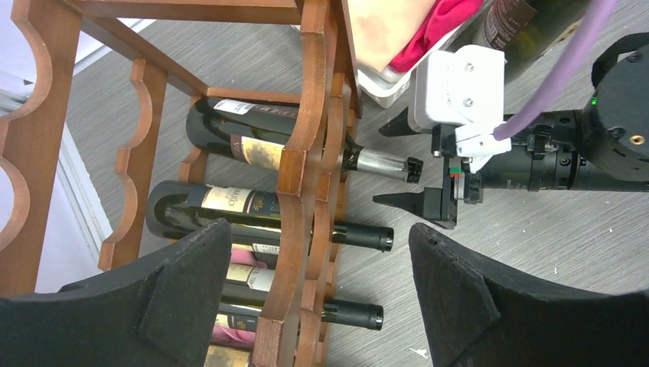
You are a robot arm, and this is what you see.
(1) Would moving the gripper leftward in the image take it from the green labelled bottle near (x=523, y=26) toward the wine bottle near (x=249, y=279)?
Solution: Yes.
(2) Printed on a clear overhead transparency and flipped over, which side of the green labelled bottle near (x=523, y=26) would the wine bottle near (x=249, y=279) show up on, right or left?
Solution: Right.
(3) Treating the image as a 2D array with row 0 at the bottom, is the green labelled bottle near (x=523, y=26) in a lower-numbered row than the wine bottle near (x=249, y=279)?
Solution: No.
